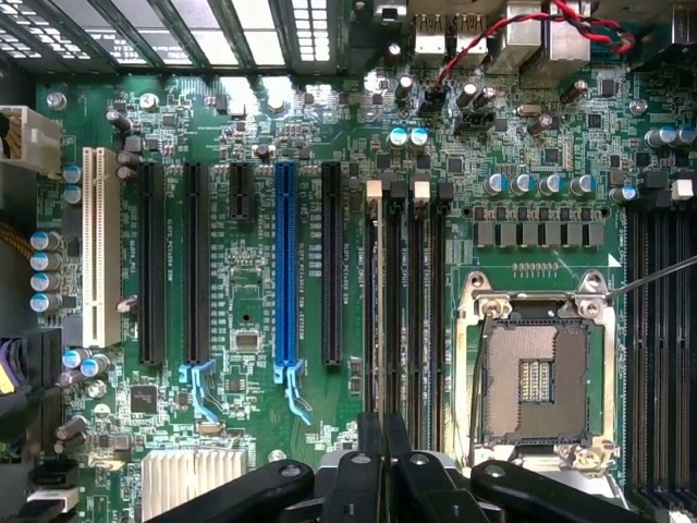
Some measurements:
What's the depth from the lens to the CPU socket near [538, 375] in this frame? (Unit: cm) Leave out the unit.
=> 20.1
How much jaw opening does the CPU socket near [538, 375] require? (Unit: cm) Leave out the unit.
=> 4.8
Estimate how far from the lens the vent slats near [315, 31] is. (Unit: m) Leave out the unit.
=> 0.162
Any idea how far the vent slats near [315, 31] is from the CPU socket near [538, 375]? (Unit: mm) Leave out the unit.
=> 179
